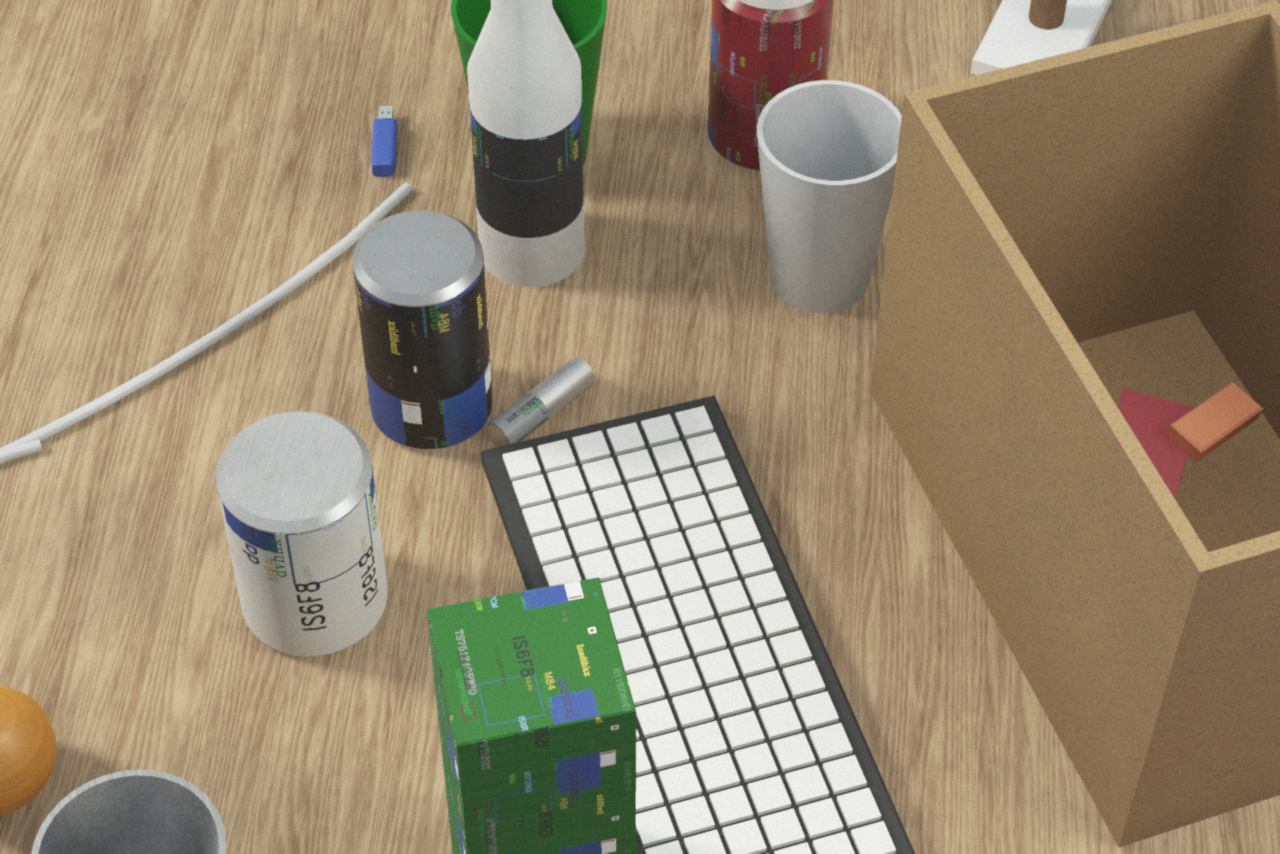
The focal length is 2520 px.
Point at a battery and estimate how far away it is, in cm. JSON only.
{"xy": [541, 403], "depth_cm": 134.4}
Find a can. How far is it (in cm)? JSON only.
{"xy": [303, 532], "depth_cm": 117.8}
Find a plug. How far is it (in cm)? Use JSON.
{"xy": [384, 143], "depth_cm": 147.8}
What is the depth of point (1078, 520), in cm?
113.3
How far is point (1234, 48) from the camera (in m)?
1.250
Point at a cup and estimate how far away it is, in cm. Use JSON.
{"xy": [825, 215], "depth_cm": 133.6}
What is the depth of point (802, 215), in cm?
134.1
